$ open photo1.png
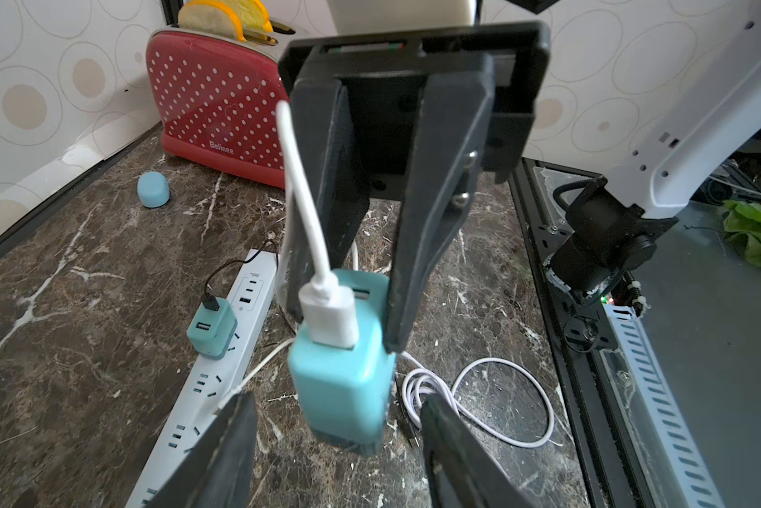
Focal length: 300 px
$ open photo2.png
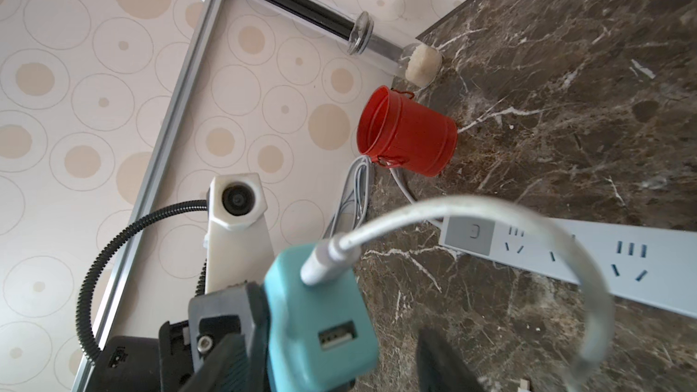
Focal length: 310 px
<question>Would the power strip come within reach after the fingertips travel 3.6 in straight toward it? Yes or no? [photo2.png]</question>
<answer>No.</answer>
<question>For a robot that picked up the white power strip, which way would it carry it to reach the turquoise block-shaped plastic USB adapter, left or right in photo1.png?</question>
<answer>right</answer>
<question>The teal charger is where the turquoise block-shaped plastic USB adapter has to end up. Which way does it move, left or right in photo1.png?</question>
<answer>left</answer>
